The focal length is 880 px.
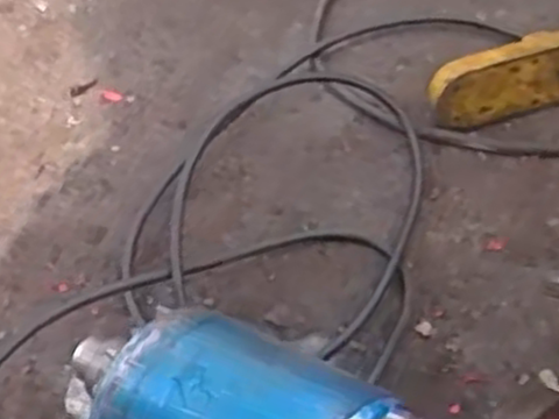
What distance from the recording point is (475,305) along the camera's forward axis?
2.158ft

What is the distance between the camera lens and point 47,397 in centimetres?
66.9

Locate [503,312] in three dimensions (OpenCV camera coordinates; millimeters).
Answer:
(167, 77, 648)

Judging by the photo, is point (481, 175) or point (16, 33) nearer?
point (481, 175)

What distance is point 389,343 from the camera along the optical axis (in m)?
0.66

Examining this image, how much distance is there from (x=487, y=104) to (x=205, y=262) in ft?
0.89

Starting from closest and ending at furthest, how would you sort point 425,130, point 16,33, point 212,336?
point 212,336, point 425,130, point 16,33

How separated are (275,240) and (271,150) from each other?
0.364ft

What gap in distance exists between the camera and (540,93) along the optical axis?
0.75 meters

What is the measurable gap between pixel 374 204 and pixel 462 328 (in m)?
0.14

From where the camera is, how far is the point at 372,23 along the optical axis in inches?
34.03

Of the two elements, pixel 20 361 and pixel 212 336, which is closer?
pixel 212 336

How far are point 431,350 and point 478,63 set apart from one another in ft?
0.81

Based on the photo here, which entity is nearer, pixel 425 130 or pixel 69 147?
pixel 425 130

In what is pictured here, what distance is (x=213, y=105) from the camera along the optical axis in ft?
2.70

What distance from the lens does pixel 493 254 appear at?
0.68 meters

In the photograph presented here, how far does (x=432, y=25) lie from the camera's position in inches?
33.24

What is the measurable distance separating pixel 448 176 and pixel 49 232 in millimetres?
351

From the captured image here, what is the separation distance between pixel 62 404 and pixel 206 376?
202 millimetres

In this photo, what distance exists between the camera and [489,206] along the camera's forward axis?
2.329 feet

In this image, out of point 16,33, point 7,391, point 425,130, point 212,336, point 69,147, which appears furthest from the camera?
point 16,33

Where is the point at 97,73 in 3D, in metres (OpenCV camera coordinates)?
(-0.183, -0.136, 0.887)

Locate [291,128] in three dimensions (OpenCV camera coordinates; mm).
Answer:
(11, -75, 809)
